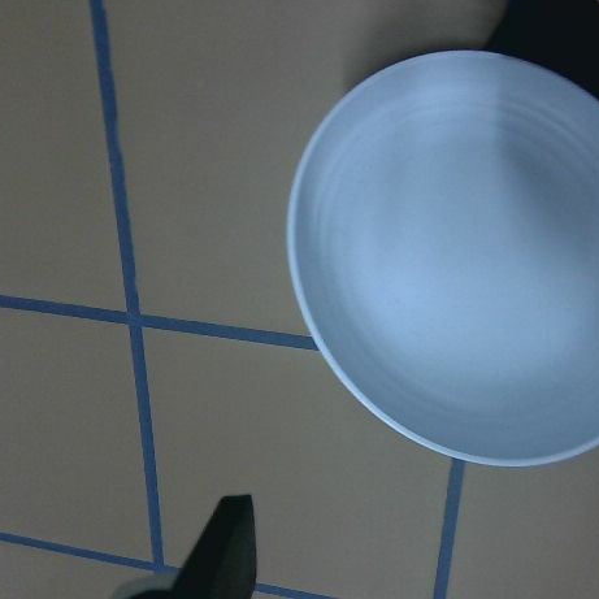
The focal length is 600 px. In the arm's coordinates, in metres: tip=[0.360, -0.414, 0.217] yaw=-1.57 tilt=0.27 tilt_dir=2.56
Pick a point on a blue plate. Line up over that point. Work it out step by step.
Blue plate: at (487, 255)
Spot straight below the gripper: (464, 269)
Error right in the picture ~ 0.013 m
Error up in the picture ~ 0.008 m
Picture right, in the arm's axes = (cos(yaw), sin(yaw)) = (cos(-1.57), sin(-1.57)) = (0.001, -1.000)
Picture up, in the arm's axes = (-sin(yaw), cos(yaw)) = (1.000, 0.001)
Move = error right * picture right + error up * picture up = 0.013 * (0.001, -1.000) + 0.008 * (1.000, 0.001) = (0.008, -0.013) m
Goal = tip + move = (0.360, -0.414) + (0.008, -0.013) = (0.368, -0.427) m
Length of the move = sqrt(0.008**2 + (-0.013)**2) = 0.015 m
Already lined up (within 0.02 m)? 0.015 < 0.02, so yes
